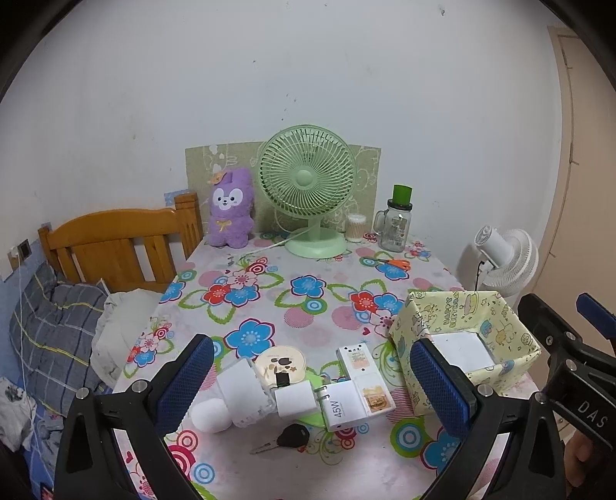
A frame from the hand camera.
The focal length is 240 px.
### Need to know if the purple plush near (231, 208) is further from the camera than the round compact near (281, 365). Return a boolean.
True

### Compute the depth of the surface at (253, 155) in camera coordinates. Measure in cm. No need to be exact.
About 62cm from the camera.

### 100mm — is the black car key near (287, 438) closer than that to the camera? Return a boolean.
False

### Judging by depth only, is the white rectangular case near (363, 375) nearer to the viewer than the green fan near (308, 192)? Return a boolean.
True

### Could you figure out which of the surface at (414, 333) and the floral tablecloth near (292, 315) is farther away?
The floral tablecloth near (292, 315) is the farther one.

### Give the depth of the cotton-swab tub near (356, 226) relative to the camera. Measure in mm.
It's about 678mm away.

